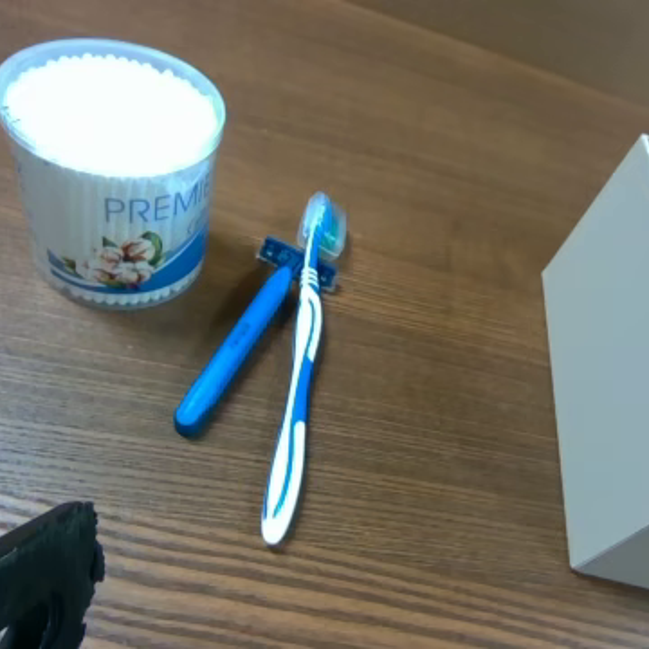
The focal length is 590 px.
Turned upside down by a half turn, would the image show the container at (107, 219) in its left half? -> No
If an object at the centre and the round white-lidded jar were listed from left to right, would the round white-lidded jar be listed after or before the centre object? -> Before
